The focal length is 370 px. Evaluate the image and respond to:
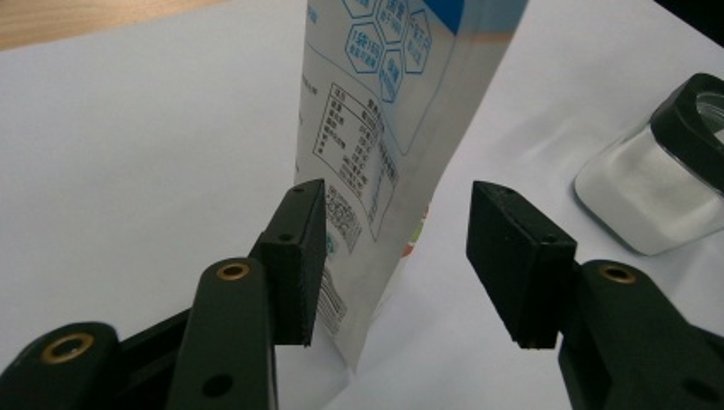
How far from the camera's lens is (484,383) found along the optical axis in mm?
178

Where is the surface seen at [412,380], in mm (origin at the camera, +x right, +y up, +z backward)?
(23, -81, -171)

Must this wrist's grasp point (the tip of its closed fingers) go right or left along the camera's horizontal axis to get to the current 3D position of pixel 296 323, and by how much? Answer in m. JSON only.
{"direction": "left", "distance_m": 0.024}

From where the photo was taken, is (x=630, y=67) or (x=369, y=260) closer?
(x=369, y=260)

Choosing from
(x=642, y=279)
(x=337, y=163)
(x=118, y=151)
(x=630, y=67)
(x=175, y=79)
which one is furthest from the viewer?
(x=630, y=67)

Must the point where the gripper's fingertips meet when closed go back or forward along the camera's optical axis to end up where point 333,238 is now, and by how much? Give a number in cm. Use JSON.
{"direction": "forward", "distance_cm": 2.2}

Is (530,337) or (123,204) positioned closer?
(530,337)

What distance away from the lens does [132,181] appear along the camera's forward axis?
18.9 cm

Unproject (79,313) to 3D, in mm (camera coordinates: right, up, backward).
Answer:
(-118, -45, -153)

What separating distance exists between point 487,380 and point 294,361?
0.094m

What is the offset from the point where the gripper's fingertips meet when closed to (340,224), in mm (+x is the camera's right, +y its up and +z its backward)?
(-17, -5, -16)

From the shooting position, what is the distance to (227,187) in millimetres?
200

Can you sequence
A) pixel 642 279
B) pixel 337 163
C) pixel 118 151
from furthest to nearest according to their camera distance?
pixel 118 151, pixel 337 163, pixel 642 279

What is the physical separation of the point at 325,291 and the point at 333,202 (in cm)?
4.5

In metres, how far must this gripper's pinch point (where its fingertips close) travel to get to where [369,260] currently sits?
0.019

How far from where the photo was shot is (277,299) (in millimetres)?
77

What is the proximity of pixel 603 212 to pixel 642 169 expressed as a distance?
0.037 meters

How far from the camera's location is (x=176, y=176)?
0.196 metres

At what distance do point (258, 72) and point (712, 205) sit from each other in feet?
0.912

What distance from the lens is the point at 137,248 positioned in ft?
0.566

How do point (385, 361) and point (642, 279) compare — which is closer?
point (642, 279)

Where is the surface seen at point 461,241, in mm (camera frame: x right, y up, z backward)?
(58, -21, -217)

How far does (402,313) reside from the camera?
0.187 metres

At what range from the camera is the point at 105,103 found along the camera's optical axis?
209 mm

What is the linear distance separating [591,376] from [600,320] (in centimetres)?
1.1

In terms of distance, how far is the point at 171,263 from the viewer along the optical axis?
173 millimetres
